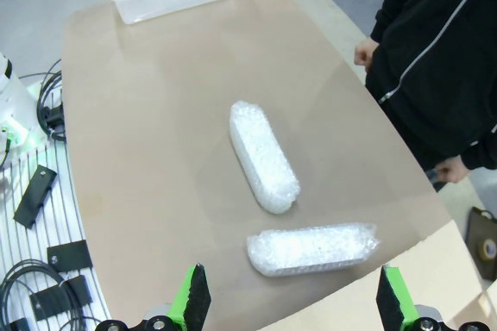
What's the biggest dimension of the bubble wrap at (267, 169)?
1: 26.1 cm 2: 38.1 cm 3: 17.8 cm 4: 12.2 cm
3

